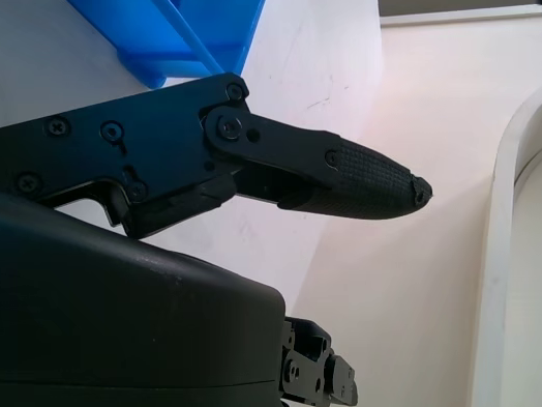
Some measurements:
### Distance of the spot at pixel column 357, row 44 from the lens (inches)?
27.6 inches.

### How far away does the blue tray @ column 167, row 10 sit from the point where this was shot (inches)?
8.0 inches.

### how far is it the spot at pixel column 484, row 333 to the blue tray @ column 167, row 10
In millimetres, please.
721 millimetres.

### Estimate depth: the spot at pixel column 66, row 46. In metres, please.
0.230 metres.

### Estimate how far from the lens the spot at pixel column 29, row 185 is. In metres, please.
0.071 metres.

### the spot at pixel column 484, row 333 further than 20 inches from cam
Yes.

